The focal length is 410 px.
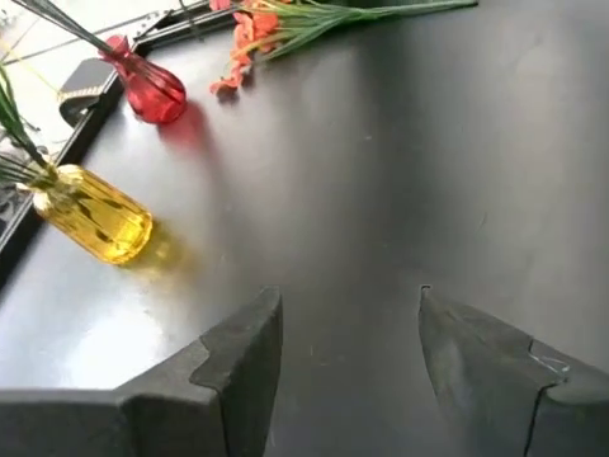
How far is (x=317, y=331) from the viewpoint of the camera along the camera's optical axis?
277 millimetres

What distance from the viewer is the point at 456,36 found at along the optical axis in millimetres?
376

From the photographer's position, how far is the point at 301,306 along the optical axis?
29.3 centimetres

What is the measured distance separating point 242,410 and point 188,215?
0.355 meters

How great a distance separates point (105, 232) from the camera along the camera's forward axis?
1.249 ft

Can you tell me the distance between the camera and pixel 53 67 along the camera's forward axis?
3495mm

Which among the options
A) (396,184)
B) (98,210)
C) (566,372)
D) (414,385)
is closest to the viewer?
(566,372)

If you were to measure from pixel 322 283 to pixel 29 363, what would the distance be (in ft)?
0.998

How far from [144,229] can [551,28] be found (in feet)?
1.322

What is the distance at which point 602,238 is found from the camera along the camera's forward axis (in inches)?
9.08

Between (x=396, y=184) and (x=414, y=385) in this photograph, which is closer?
(x=414, y=385)

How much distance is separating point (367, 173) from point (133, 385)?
29.2 cm

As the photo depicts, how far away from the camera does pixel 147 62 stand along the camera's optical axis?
1.598ft

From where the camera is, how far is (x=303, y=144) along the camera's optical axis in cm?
38.6

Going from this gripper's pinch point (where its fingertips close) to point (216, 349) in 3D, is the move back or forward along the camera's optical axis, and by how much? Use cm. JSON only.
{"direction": "back", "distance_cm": 3.9}

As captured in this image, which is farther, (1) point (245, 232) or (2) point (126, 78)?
(2) point (126, 78)

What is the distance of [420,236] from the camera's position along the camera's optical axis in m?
0.282

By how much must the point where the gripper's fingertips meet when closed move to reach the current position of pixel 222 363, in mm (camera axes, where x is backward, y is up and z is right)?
(44, -1, -26)

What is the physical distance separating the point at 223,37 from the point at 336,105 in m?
0.279

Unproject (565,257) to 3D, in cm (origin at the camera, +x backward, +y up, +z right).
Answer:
(-23.4, -1.7, 15.2)

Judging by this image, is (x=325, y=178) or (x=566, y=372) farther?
(x=325, y=178)

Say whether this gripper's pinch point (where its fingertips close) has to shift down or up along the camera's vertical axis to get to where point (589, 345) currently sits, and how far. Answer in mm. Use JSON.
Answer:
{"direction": "down", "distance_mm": 40}

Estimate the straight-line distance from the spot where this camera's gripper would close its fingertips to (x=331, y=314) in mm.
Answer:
175

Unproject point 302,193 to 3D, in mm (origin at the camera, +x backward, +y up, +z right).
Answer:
(-353, 30, -1)

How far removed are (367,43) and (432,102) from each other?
128 millimetres

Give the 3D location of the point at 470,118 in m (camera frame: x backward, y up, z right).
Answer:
(-0.318, 0.086, 0.130)

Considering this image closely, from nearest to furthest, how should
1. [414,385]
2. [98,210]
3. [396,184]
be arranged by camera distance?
[414,385] → [396,184] → [98,210]
